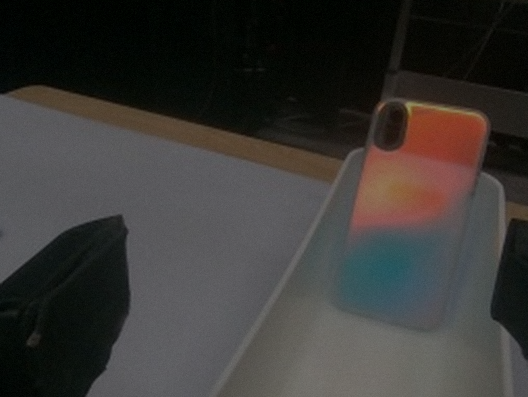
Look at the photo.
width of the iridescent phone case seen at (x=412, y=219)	7.0 cm
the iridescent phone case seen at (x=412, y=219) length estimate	14.4 cm
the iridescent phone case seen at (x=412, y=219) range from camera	29.3 cm
